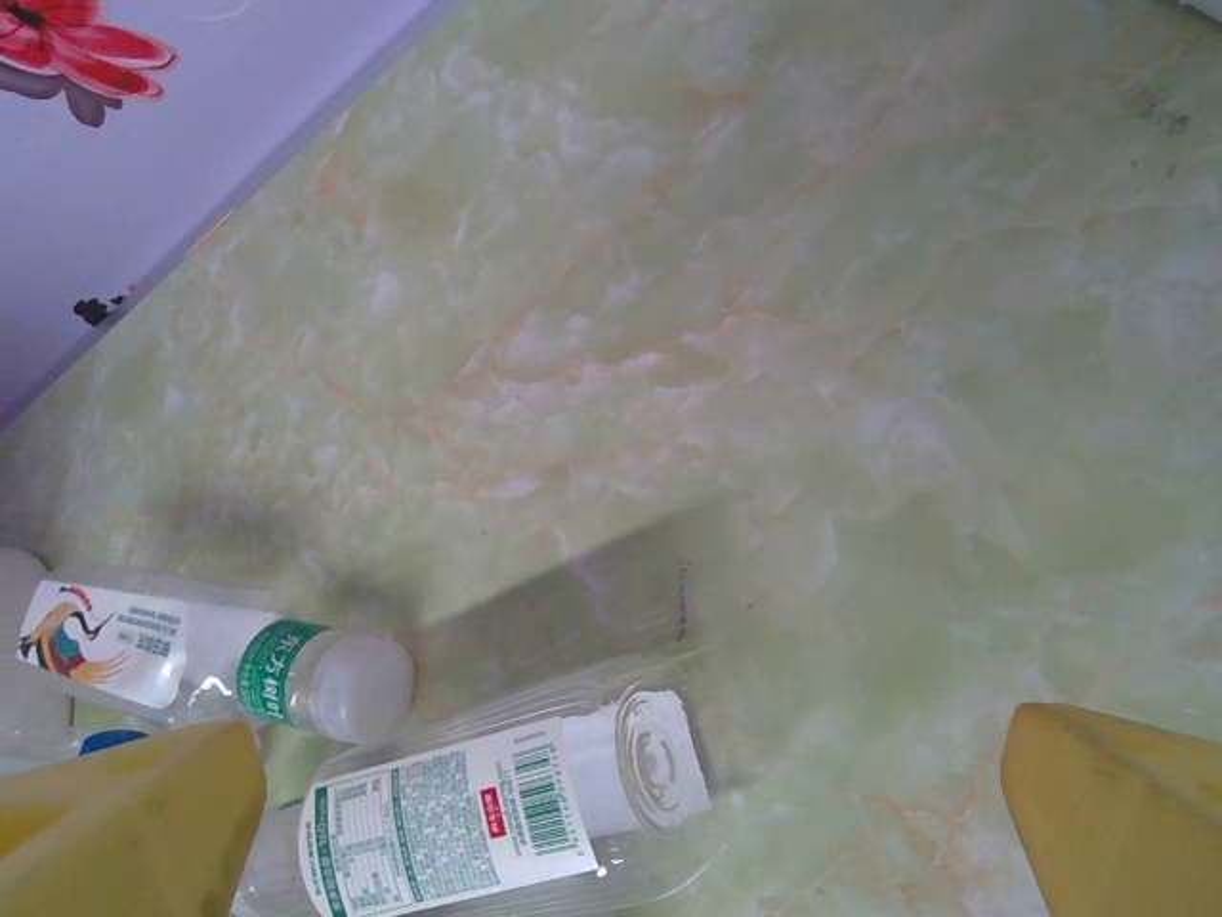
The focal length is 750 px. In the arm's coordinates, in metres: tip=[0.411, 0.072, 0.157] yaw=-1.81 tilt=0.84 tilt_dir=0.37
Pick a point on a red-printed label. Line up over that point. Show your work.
Red-printed label: pixel (489, 797)
Spot straight below the gripper: (900, 676)
Offset right in the image ≈ -0.093 m
Offset up in the image ≈ -0.028 m
Image right, in the arm's axes = (cos(yaw), sin(yaw)) = (cos(-1.81), sin(-1.81)) = (-0.237, -0.972)
Image up, in the arm's axes = (-sin(yaw), cos(yaw)) = (0.972, -0.237)
Move = offset right · image right + offset up · image up = -0.093 · (-0.237, -0.972) + (-0.028) · (0.972, -0.237) = (-0.005, 0.097) m
Goal = tip + move = (0.411, 0.072) + (-0.005, 0.097) = (0.406, 0.169) m
Distance to move = √((-0.005)² + 0.097²) = 0.097 m
Lined up before the move (within 0.02 m)? 0.097 ≥ 0.02, so no
